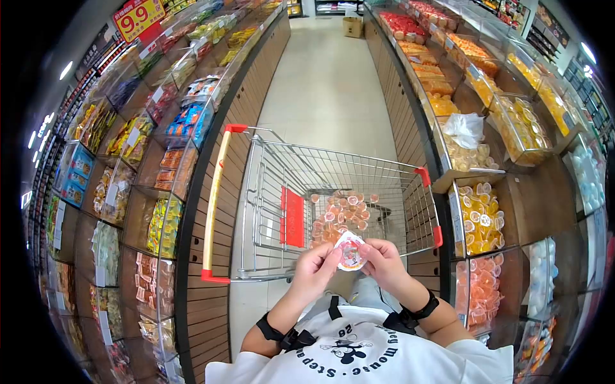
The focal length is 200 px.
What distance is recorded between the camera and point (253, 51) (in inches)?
57.98

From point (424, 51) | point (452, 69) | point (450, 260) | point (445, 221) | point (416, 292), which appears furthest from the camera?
point (424, 51)

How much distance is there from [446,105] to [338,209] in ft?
2.865

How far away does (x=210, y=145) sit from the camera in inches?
41.20

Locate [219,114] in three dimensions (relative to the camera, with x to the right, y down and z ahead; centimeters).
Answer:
(-67.7, -47.7, 112.3)

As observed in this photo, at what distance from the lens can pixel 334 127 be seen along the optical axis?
1684mm

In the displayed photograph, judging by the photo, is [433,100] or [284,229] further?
[433,100]

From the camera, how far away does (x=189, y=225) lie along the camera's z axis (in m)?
0.831

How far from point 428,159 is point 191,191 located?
1.273 m

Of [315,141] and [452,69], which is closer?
[452,69]

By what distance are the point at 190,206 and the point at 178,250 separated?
0.244 meters

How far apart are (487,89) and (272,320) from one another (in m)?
1.147

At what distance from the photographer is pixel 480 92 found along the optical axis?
0.657 meters

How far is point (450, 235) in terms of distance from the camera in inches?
28.20

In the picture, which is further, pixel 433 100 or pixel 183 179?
pixel 433 100

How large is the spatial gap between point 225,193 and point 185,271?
64.0cm

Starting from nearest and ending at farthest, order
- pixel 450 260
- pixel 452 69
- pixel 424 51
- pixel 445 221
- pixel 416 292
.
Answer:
pixel 416 292, pixel 450 260, pixel 445 221, pixel 452 69, pixel 424 51

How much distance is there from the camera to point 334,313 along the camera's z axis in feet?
1.267

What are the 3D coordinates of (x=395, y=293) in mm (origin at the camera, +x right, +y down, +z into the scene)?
(113, 163, 255)

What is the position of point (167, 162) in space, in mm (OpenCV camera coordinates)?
(-863, -135, 858)

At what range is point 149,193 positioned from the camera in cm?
78.6

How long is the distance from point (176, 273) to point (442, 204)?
4.255 ft

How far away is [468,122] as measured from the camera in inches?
26.44
